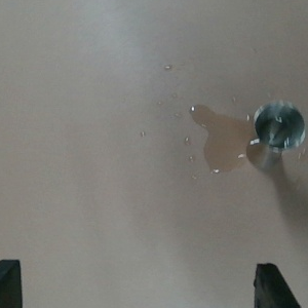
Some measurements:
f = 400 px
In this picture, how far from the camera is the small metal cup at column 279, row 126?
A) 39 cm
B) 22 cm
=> A
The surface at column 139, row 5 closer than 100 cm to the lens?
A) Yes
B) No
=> A
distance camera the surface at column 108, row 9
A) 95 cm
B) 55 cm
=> B
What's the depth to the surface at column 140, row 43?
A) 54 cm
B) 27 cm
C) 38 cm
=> A
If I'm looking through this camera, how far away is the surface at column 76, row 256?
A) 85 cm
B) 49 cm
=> B
